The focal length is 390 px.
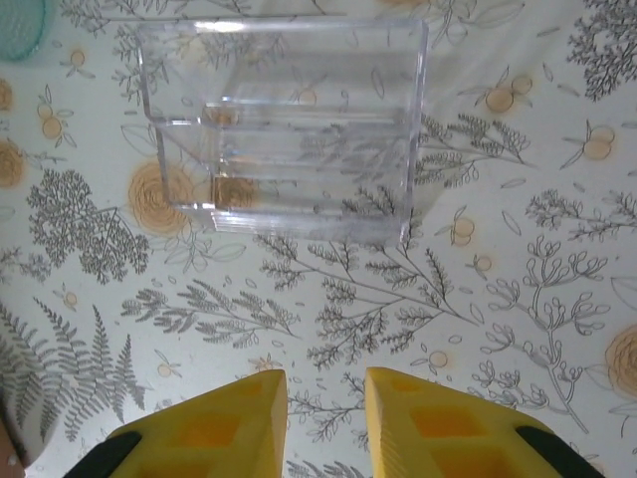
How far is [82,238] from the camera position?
0.756 feet

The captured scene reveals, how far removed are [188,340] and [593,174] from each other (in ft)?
0.74

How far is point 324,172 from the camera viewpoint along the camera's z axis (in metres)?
0.20

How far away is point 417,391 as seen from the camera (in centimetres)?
7.6

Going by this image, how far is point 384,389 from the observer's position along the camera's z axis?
7.7 cm

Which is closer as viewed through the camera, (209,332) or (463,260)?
(463,260)

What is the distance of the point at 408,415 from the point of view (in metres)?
0.07

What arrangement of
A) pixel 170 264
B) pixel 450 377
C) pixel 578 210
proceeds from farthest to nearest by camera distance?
pixel 170 264
pixel 450 377
pixel 578 210

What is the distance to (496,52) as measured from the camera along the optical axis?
0.568ft

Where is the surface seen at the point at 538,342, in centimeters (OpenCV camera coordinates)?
(10.8, 5.1, 19.0)

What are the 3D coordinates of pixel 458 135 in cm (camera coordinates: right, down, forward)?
(6.4, -4.8, 18.2)

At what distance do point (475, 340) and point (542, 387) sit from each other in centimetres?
4.1

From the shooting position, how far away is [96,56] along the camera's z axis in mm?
210

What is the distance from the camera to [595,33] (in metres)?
0.17

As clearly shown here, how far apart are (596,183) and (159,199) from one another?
21.9 cm

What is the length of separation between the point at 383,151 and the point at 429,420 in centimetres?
14.1

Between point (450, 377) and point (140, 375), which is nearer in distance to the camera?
point (450, 377)

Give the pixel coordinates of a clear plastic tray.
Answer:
(289,129)
